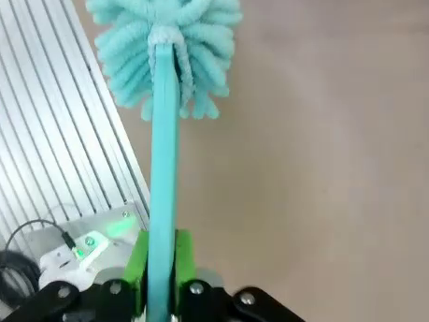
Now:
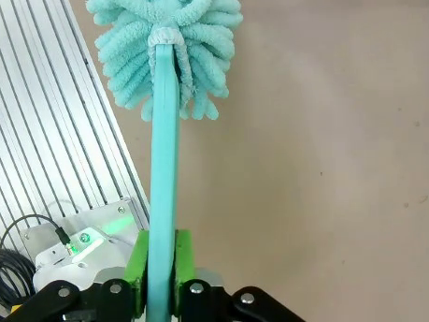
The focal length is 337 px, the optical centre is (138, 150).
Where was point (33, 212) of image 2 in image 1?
[37, 216]
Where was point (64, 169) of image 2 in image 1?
[68, 173]
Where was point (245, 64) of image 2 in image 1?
[253, 81]
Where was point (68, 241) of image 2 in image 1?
[73, 244]
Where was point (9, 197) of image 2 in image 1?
[12, 201]
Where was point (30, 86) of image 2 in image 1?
[31, 90]
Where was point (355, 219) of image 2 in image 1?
[354, 228]
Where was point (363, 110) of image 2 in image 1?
[365, 127]
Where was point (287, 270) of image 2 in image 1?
[289, 275]
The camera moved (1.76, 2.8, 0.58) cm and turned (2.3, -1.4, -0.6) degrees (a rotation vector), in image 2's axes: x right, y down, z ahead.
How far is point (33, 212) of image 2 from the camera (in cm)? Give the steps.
Match in image 1: (37, 216)
Lens distortion: too large to triangulate
Depth ≈ 59.2 cm
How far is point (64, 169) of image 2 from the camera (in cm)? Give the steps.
Match in image 1: (68, 173)
Lens distortion: small
With the camera's turn undone = (68, 173) rotated by (-2.3, 1.4, 0.6) degrees = (76, 186)
Shift in y = 186 - 169 = 17 px
Pixels from centre = 186 - 150 = 36 px
Depth = (focal length * move down - pixels from centre * move ahead) / shift = (337 * 2.8 - 36 * 0.58) / 17 = (943.6 - 20.88) / 17 = 922.72 / 17 = 54.3 cm
